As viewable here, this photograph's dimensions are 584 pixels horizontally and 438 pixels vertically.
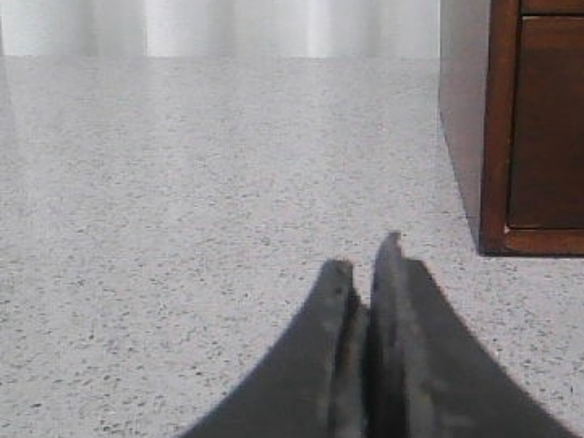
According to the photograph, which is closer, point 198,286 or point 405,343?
point 405,343

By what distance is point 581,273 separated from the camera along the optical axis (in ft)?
1.17

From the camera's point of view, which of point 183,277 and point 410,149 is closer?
point 183,277

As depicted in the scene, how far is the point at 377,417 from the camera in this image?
9.7 cm

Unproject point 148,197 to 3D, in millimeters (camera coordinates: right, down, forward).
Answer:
(-82, -13, 469)

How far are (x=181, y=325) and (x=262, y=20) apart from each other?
0.51 metres

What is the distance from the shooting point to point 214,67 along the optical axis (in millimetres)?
773

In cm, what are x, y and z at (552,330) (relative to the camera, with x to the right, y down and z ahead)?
(10.4, 4.5, 31.5)

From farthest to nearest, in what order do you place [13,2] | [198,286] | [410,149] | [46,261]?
[13,2], [410,149], [46,261], [198,286]

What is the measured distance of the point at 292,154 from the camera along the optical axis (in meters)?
0.53

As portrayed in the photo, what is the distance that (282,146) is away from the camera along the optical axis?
54.6 cm

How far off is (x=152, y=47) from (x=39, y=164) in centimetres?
31.3

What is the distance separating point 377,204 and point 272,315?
0.416 feet

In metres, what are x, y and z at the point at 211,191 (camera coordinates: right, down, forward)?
(-0.047, -0.016, 0.472)

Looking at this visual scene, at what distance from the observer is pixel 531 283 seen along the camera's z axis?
35.0cm

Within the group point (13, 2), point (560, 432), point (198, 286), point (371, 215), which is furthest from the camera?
point (13, 2)

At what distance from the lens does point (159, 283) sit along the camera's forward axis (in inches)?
14.60

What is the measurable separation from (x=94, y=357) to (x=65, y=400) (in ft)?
0.08

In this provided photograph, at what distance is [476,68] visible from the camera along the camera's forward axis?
375 millimetres

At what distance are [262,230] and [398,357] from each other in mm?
330

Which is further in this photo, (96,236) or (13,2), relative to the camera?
(13,2)

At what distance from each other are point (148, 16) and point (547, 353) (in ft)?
1.99

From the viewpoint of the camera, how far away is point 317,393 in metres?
0.08
